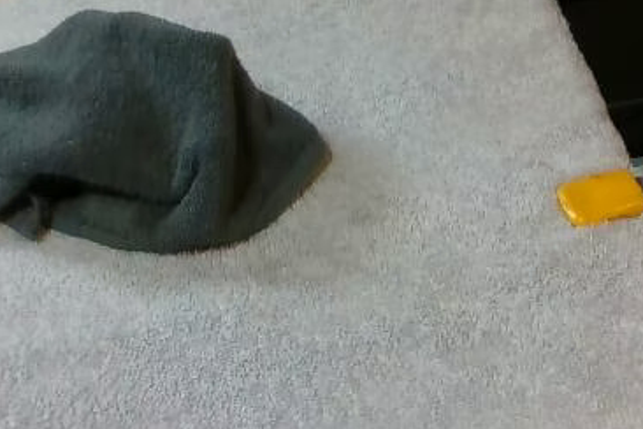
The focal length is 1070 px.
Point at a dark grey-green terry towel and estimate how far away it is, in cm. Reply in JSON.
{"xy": [125, 134], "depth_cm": 46.0}
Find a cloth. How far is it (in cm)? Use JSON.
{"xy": [410, 415], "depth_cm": 38.8}
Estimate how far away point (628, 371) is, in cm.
39.3
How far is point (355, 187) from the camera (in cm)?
47.7
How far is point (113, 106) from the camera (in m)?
0.461
